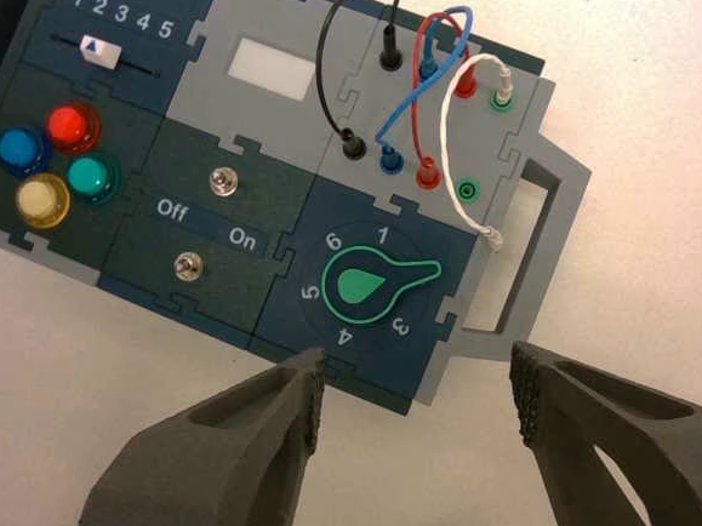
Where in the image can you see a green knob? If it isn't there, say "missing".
x=364, y=286
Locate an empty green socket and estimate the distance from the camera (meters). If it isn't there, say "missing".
x=467, y=192, 0.291m
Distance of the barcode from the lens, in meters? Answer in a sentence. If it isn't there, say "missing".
missing
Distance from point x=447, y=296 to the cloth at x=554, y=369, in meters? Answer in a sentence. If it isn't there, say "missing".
missing
